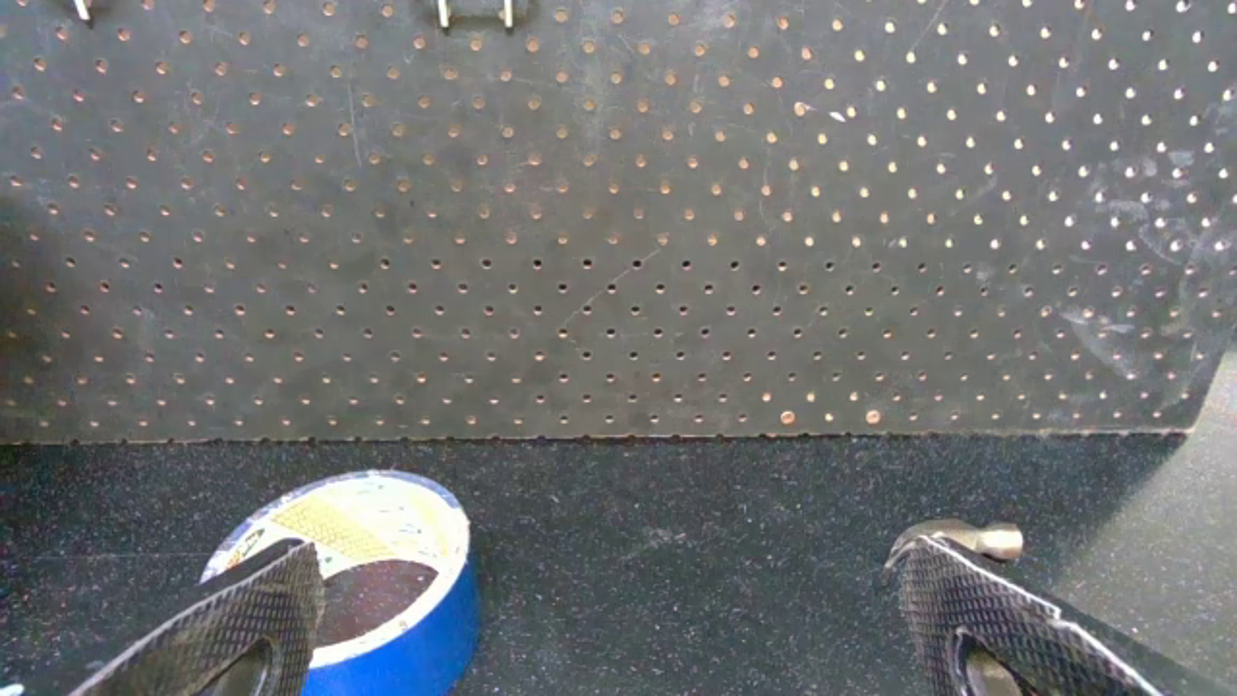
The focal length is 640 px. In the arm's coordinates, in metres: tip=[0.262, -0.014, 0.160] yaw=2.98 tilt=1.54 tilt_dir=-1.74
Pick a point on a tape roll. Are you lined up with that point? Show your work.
Tape roll: at (379, 519)
Where the gripper would land if it went straight down: below the picture
Error right in the picture ≈ -0.100 m
Error up in the picture ≈ 0.128 m
Picture right, in the arm's axes = (cos(yaw), sin(yaw)) = (cos(2.98), sin(2.98)) = (-0.987, 0.161)
Picture up, in the arm's axes = (-sin(yaw), cos(yaw)) = (-0.161, -0.987)
Move = error right × picture right + error up × picture up = -0.100 × (-0.987, 0.161) + 0.128 × (-0.161, -0.987) = (0.078, -0.142) m
Target = tip + move = (0.262, -0.014) + (0.078, -0.142) = (0.340, -0.156) m
Length of the move = √(0.078² + (-0.142)²) = 0.162 m
Lined up (within 0.02 m)? 0.162 ≥ 0.02, so no
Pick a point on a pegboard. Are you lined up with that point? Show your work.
Pegboard: at (632, 219)
Where the gripper would land if it went straight down: below the picture
Error right in the picture ≈ 0.006 m
Error up in the picture ≈ 0.238 m
Picture right, in the arm's axes = (cos(yaw), sin(yaw)) = (cos(2.98), sin(2.98)) = (-0.987, 0.161)
Picture up, in the arm's axes = (-sin(yaw), cos(yaw)) = (-0.161, -0.987)
Move = error right × picture right + error up × picture up = 0.006 × (-0.987, 0.161) + 0.238 × (-0.161, -0.987) = (-0.044, -0.234) m
Target = tip + move = (0.262, -0.014) + (-0.044, -0.234) = (0.218, -0.248) m
Length of the move = √((-0.044)² + (-0.234)²) = 0.238 m
Lined up (within 0.02 m)? 0.238 ≥ 0.02, so no
